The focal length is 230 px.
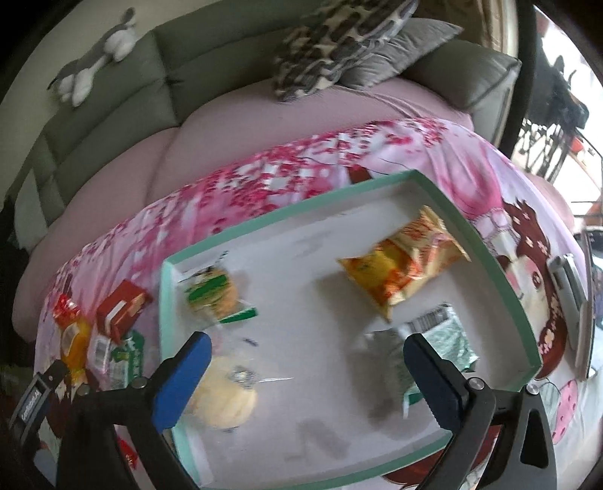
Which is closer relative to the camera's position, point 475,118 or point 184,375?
point 184,375

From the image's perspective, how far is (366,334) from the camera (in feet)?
0.55

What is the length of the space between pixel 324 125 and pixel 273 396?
1.283 feet

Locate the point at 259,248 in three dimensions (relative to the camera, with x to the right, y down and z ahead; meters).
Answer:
(-0.046, -0.018, 0.227)

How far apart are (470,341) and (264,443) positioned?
0.18 metres

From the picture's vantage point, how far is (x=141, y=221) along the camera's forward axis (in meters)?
0.31

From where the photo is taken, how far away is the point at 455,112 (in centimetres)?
36.1

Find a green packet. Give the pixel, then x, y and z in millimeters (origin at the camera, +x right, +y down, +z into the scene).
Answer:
(441, 339), at (89, 48, 128)

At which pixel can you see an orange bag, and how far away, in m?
(407, 264), 0.153 m

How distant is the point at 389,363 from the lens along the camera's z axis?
0.13 metres

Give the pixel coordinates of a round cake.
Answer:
(215, 294)

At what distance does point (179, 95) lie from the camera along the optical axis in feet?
1.93

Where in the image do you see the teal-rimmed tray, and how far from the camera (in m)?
(286,215), 0.218 m

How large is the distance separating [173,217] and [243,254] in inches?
5.97

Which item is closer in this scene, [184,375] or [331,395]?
[184,375]

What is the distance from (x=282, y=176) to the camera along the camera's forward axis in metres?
0.28

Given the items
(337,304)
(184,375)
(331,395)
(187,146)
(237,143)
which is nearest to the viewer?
(184,375)

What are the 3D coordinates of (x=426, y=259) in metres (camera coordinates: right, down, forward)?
(0.086, -0.005, 0.151)

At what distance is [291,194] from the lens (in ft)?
0.85

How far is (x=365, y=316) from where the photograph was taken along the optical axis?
0.17m

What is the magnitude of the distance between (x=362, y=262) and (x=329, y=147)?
0.687 ft

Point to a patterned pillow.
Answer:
[339,42]

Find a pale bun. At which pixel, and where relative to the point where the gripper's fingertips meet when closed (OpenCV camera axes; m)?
(222, 400), offset (-0.056, 0.052, -0.002)
